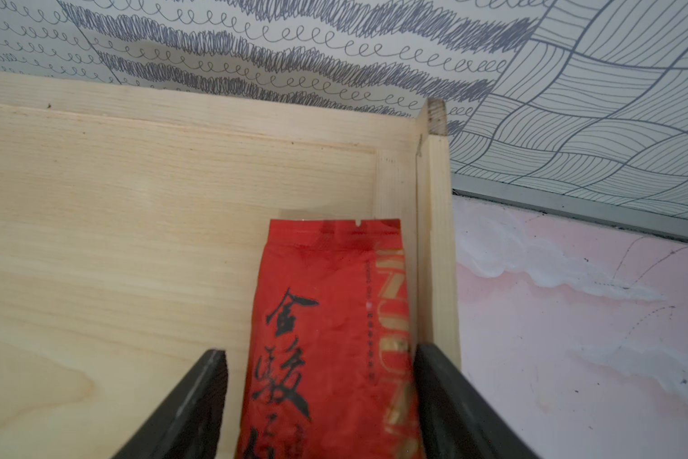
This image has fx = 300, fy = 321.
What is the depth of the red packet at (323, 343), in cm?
9.2
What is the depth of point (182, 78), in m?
0.348
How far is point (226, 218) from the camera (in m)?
0.133
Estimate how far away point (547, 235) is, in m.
0.354
